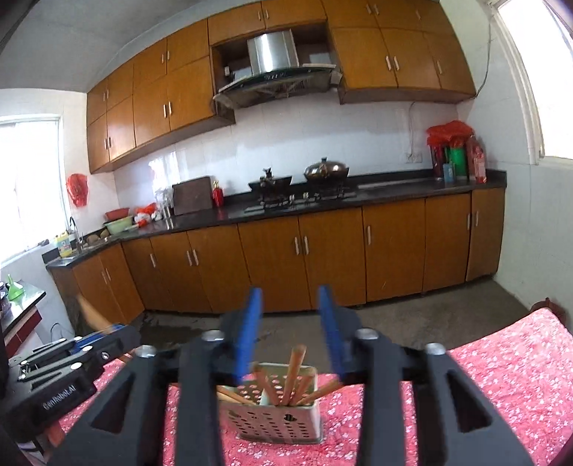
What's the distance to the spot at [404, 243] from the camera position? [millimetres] Looks like 1294mm.
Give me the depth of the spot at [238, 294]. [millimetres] The spot at [238, 294] sits about 1548mm away.
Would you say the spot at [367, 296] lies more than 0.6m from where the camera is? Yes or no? Yes.
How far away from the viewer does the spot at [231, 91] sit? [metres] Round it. The camera is 1.29m from the spot at [231, 91].
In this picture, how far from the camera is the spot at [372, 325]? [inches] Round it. It's about 51in away.
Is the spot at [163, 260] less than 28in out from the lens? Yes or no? No.
